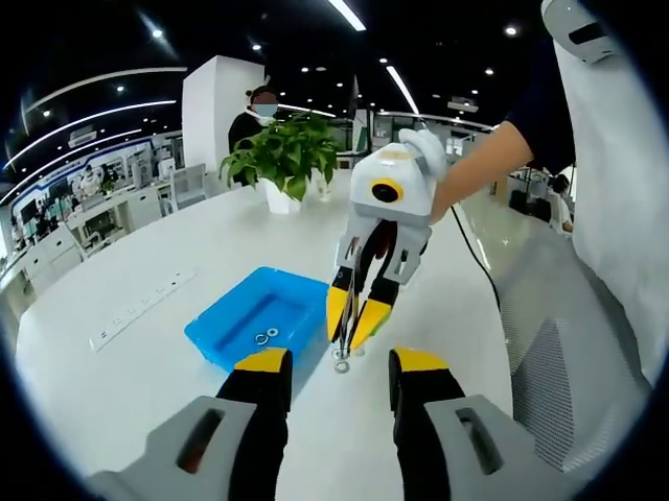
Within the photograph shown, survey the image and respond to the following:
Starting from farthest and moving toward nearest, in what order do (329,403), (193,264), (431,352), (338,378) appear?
(193,264), (431,352), (338,378), (329,403)

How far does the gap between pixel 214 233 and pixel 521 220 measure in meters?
5.16

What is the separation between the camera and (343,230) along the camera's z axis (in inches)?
23.44

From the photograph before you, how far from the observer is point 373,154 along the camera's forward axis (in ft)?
0.56

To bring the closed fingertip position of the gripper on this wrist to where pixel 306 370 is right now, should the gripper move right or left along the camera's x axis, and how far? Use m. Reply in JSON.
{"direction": "left", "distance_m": 0.041}

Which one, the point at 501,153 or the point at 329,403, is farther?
the point at 501,153

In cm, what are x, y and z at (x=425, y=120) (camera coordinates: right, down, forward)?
(231.4, -349.1, 481.1)

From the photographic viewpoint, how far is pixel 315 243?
1.717 ft

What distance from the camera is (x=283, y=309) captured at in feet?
1.05

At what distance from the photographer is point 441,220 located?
0.69 metres

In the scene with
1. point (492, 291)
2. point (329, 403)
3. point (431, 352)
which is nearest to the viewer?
point (329, 403)

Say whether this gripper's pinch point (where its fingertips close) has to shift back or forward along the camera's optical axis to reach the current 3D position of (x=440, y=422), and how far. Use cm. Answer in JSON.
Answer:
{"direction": "back", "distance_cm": 6.8}

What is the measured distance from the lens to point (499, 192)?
4.21m

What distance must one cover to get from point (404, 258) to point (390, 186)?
6.7 cm

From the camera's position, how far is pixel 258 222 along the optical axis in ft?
2.15

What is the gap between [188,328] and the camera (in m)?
0.21

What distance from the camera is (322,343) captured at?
26.7 centimetres

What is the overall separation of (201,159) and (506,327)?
371.2cm

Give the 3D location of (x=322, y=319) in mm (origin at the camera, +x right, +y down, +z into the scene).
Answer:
(-23, 96, 298)

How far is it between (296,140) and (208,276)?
418mm

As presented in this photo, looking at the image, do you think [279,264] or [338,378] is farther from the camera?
[279,264]

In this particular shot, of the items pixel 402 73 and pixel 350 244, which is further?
pixel 402 73

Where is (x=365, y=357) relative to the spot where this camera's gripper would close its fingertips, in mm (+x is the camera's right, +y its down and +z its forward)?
(29, 71, 131)

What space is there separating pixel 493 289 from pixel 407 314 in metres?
0.21

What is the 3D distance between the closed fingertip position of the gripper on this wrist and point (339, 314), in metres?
0.07

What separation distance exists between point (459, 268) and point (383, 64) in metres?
4.27

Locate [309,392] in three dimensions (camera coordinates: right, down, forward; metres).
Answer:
(-0.031, 0.153, 0.202)
